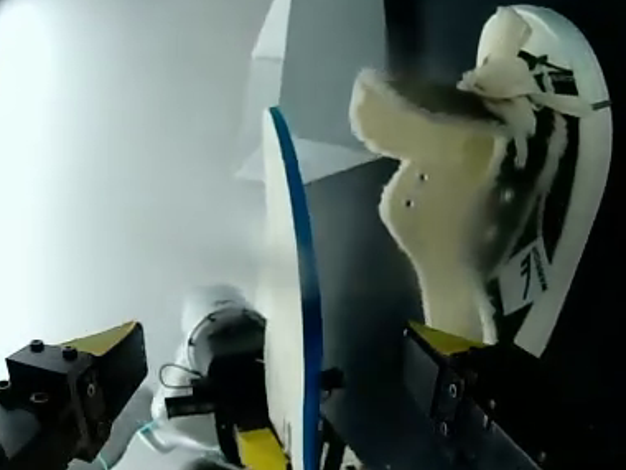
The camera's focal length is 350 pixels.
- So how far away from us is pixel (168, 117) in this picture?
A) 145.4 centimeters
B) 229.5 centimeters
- A)
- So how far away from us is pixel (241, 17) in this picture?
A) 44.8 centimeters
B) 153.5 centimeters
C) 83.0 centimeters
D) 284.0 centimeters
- B)
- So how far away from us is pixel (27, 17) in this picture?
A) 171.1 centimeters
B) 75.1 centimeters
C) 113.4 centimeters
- C)
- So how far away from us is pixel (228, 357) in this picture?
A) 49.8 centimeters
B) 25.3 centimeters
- B)
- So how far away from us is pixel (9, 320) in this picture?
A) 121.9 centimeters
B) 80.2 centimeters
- A)
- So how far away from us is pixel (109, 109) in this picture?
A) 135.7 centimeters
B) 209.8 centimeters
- A)
